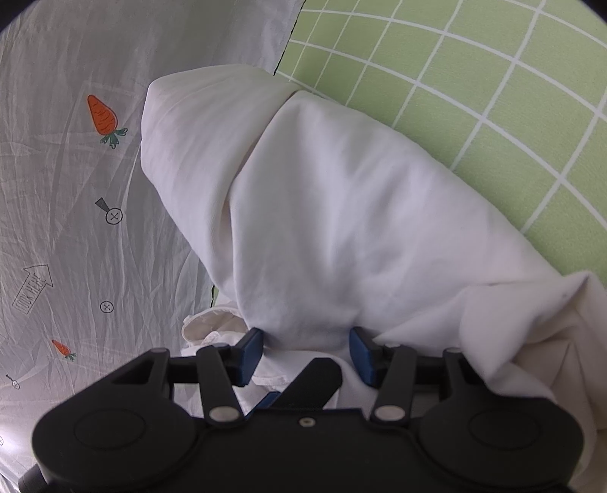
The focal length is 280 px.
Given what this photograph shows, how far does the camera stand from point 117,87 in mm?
195

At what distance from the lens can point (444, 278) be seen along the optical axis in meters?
0.089

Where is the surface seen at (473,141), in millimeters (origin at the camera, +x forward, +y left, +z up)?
(108, -76, 57)

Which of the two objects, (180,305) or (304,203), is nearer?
(304,203)

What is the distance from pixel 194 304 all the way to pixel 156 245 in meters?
0.134

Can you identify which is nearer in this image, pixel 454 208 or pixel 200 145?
pixel 454 208

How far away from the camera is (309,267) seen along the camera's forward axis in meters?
0.116

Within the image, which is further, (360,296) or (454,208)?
(360,296)

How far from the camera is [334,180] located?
0.109m

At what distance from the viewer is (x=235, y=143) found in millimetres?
113

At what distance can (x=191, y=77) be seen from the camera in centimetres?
12.2

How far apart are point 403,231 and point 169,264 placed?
402 millimetres

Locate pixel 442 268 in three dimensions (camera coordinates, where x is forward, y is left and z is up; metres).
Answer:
(0.089, -0.045, -0.002)

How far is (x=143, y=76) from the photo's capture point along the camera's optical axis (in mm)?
203

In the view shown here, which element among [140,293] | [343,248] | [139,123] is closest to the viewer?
[343,248]

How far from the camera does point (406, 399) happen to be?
60mm

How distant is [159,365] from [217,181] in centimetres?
7.7

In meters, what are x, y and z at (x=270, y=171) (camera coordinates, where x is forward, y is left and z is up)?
(0.113, 0.017, 0.038)

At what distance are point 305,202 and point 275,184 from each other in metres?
0.015

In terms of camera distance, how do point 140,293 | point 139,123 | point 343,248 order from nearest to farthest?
point 343,248 < point 139,123 < point 140,293

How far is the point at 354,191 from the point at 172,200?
0.090 m

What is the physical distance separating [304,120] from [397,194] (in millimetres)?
55

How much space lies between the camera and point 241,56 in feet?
0.781
